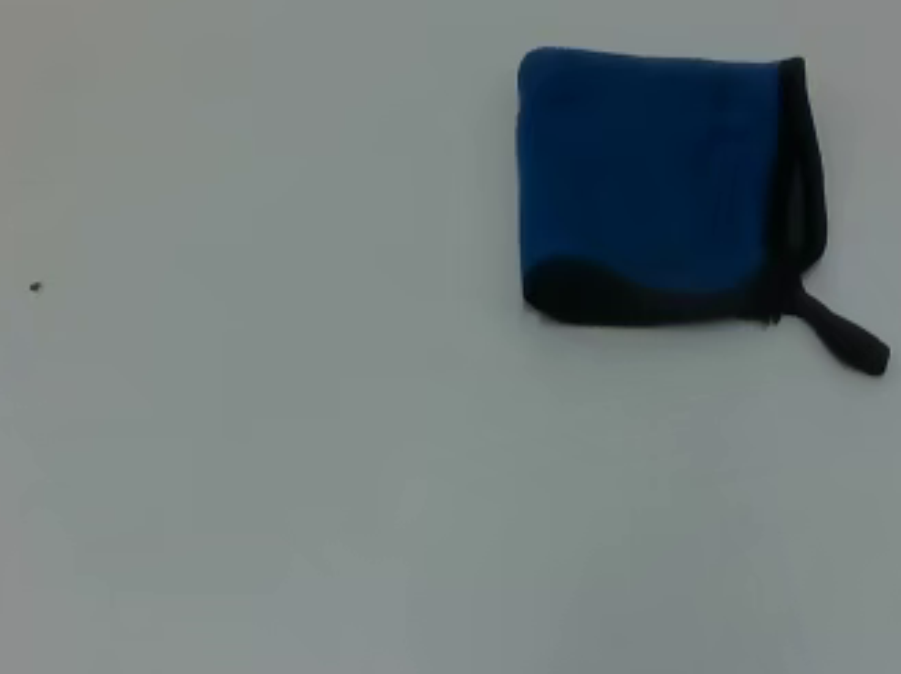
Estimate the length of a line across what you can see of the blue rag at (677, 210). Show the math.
Real size ≈ 11.0 cm
Edges: (518, 203), (824, 217)
Apparent size = sqrt((824 - 518)^2 + (217 - 203)^2) = 306 px
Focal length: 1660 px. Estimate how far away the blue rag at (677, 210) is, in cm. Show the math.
Distance = focal length * real size / apparent size = 1660 * 11.0 / 306 = 59.7 cm
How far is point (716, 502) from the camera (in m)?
0.546
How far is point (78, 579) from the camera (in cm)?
52.9
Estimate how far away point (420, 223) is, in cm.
60.7
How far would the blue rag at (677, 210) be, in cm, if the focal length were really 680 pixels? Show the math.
Distance = focal length * real size / apparent size = 680 * 11.0 / 306 = 24.4 cm
